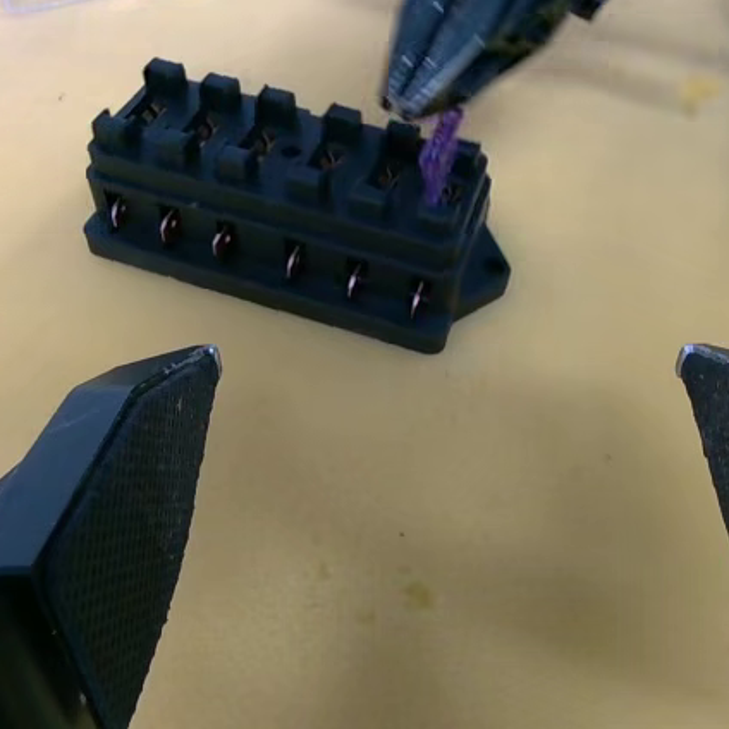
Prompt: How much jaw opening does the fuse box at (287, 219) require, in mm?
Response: 48 millimetres

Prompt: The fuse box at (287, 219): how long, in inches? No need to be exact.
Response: 4 inches

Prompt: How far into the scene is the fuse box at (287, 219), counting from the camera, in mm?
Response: 154 millimetres

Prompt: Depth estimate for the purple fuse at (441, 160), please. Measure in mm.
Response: 151 millimetres

